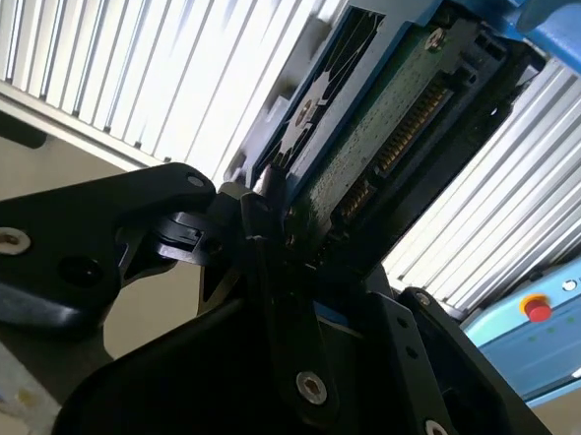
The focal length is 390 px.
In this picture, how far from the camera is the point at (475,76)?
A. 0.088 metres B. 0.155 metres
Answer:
A. 0.088 metres
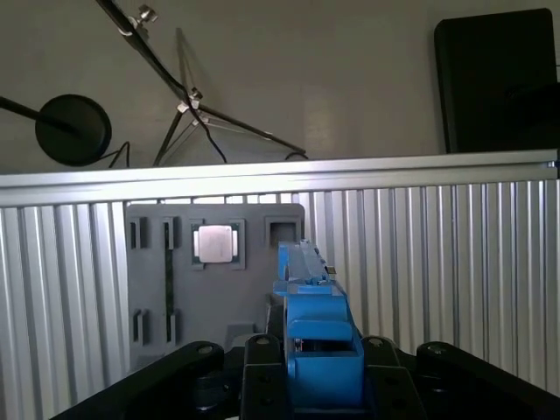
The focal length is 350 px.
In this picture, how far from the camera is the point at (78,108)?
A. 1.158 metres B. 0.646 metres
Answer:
A. 1.158 metres
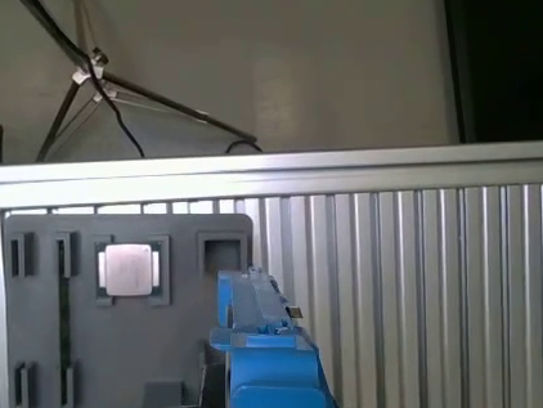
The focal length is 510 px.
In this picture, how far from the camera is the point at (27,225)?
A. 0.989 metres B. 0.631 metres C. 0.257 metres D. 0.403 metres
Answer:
D. 0.403 metres
